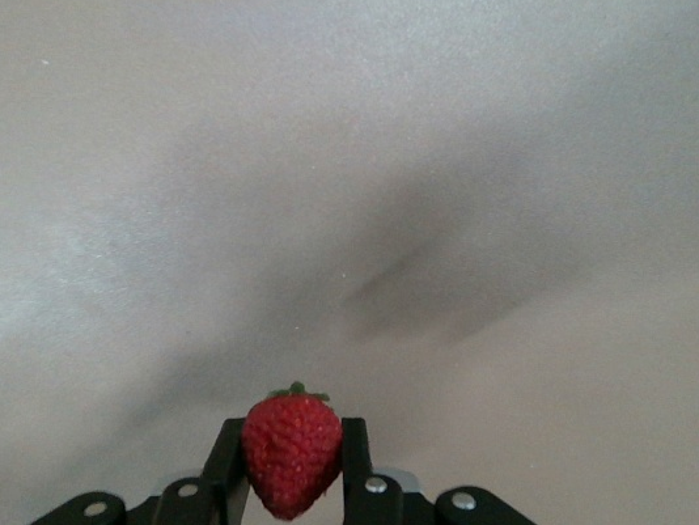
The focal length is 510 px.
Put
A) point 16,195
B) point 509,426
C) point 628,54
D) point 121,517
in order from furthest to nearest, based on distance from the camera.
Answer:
point 509,426
point 16,195
point 628,54
point 121,517

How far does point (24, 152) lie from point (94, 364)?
0.311 ft

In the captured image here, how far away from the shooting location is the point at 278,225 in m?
0.199

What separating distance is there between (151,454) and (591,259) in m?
0.213

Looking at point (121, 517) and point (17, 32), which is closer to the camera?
point (121, 517)

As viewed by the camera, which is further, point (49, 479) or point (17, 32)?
point (49, 479)

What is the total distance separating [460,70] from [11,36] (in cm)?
16.3

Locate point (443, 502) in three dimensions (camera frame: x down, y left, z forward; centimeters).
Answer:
(5.2, -2.0, 11.0)

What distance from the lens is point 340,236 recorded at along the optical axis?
0.200 meters

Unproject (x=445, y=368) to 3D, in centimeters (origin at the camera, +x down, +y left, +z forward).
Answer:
(4.5, -4.1, 21.8)

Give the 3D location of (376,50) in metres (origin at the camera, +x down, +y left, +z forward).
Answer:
(-0.075, -0.009, 0.178)

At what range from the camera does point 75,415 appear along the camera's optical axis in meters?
0.231

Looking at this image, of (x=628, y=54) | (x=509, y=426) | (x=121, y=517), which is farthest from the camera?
(x=509, y=426)

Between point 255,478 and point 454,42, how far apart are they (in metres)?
0.155

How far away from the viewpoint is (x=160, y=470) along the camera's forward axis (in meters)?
0.239

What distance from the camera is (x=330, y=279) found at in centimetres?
20.6

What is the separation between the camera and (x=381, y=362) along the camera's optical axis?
0.714 feet

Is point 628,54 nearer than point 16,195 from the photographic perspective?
Yes

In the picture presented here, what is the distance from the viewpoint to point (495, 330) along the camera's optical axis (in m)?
0.212

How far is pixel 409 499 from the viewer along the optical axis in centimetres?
12.0

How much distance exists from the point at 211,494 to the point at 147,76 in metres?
0.145

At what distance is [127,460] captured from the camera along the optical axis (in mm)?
238

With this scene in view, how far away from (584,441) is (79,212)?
0.237 m
